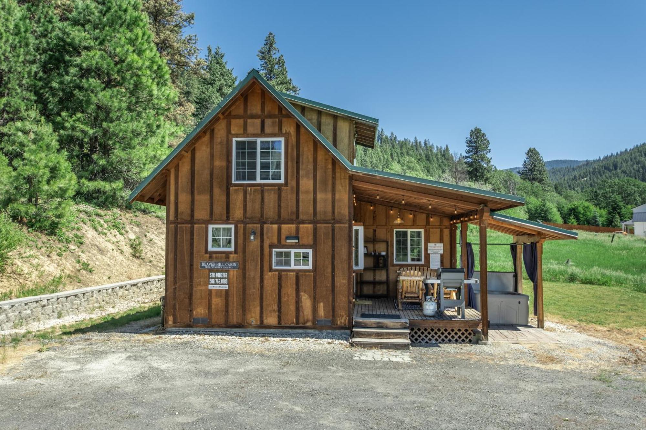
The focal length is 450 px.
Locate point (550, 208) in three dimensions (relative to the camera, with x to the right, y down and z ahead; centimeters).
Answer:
(3622, -108, 7156)

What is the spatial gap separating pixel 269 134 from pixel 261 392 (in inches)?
241

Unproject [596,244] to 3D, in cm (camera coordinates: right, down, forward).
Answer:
(2553, 274, 4194)

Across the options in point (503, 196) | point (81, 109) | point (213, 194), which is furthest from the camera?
point (81, 109)

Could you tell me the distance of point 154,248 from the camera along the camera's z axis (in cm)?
2156

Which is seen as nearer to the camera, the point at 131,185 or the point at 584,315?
the point at 584,315

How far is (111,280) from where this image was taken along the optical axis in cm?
1688

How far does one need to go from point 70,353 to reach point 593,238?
4927 cm

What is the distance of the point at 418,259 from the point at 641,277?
53.7 feet

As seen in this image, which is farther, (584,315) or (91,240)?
(91,240)

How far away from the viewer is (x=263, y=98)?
422 inches

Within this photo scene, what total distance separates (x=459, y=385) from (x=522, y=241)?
22.5 ft

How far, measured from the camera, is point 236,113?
10766mm

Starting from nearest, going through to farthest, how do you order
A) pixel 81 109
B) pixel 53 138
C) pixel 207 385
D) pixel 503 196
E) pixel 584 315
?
pixel 207 385, pixel 503 196, pixel 584 315, pixel 53 138, pixel 81 109

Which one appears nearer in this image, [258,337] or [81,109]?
[258,337]

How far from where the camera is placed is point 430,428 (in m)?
5.25

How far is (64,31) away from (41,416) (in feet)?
67.9

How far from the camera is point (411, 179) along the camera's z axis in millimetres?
9453

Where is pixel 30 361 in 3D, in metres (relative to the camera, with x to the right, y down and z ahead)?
(-5.32, 2.68, 8.19)

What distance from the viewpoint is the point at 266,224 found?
418 inches

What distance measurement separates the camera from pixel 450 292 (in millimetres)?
12844

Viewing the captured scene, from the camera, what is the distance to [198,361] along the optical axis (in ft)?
26.9

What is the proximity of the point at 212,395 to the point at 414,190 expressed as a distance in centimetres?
608
